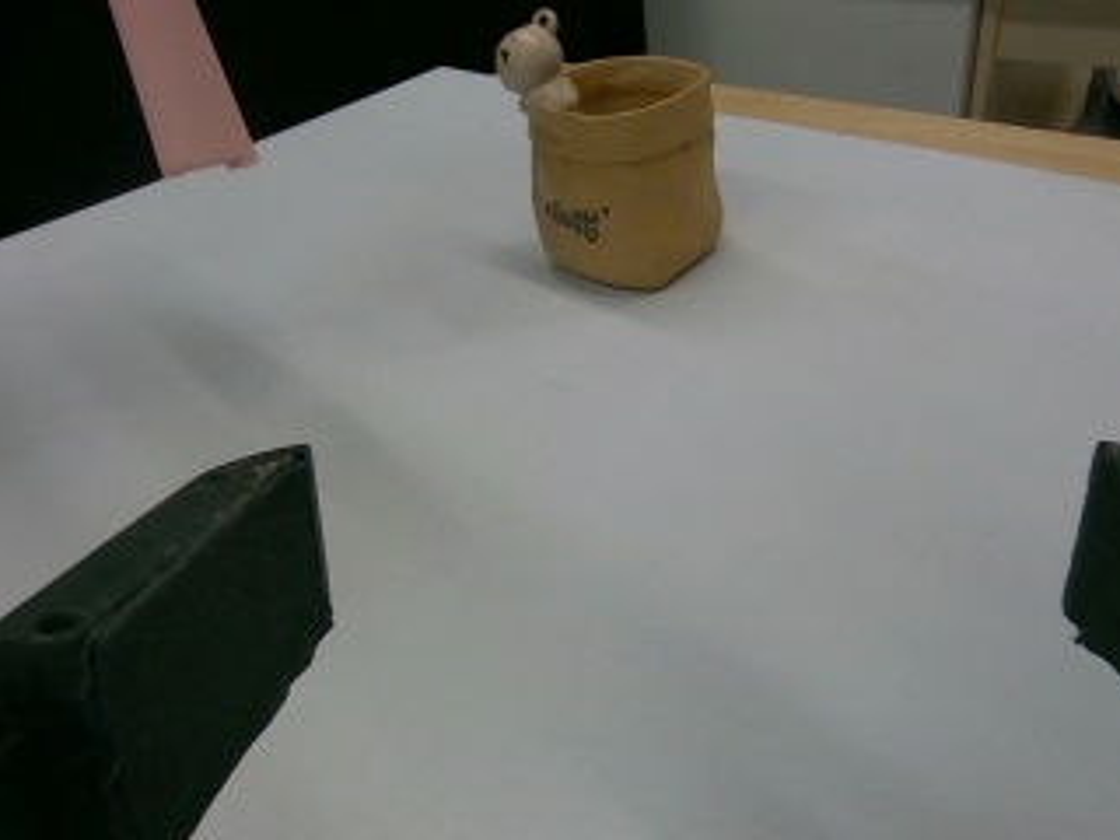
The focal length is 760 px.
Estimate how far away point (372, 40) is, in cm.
108.5
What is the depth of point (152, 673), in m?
0.062
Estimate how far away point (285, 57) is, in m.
1.004
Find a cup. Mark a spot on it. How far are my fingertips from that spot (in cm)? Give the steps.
Where the fingertips would meet: at (684, 478), depth: about 11.2 cm
Cup: at (624, 169), depth: about 29.3 cm
Ahead = object depth - fingertip depth = 29.3 - 11.2 = 18.1 cm
Right of the fingertips: about -0.8 cm
Down from the fingertips: about -10.6 cm
Straight-line distance = sqrt(ahead^2 + right^2 + down^2) = sqrt(18.1^2 + (-0.8)^2 + (-10.6)^2) = 21.0 cm
